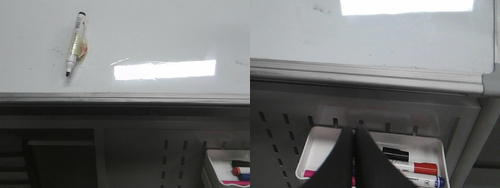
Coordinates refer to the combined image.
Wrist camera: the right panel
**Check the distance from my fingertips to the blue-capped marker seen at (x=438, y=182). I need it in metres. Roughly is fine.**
0.24m.

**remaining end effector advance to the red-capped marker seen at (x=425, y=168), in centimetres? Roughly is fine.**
15cm.

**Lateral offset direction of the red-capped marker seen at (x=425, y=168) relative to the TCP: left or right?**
Right.

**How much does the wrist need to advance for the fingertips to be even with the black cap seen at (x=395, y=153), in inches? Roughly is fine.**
7in.

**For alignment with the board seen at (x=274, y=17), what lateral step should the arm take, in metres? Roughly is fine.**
Left: 0.09m.

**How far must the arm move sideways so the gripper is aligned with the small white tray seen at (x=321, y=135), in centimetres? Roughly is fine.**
Left: 5cm.

